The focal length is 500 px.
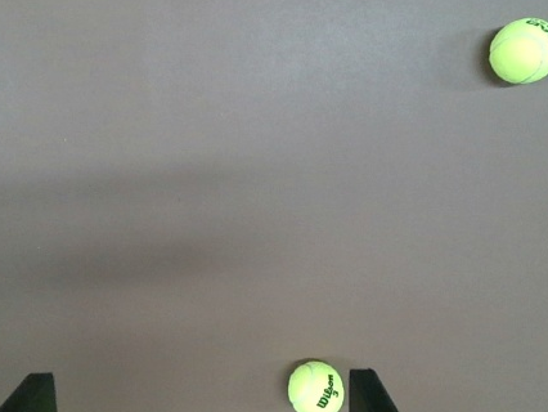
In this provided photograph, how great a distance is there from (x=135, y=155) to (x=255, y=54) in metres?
0.185

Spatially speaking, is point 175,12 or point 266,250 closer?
point 175,12

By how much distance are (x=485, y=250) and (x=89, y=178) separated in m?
0.493

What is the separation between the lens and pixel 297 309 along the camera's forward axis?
638 millimetres

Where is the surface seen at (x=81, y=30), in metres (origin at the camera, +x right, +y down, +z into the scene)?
(-0.223, -0.204, 0.557)

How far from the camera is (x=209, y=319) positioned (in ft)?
2.095

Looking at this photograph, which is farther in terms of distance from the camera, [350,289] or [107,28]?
[350,289]

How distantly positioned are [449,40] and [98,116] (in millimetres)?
415

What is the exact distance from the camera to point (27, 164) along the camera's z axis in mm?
589

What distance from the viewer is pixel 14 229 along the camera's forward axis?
0.606 m

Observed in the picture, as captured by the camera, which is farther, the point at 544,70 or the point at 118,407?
the point at 118,407

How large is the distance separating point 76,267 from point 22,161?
0.148m

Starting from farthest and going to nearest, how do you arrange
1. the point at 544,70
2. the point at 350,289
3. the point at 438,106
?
the point at 350,289
the point at 438,106
the point at 544,70

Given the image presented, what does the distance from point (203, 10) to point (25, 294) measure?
421 millimetres

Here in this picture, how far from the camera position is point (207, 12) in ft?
1.827

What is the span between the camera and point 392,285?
635 millimetres

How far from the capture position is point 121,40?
0.561m

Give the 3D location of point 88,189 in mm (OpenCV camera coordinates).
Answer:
(-229, -20, 598)

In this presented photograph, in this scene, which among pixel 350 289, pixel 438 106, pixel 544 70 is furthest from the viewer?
pixel 350 289

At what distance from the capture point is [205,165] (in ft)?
1.954

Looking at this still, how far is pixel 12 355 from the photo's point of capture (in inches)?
25.32

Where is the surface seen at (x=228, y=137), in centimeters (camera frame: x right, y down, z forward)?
(-5.5, -8.2, 58.9)

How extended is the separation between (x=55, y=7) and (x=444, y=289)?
0.577m
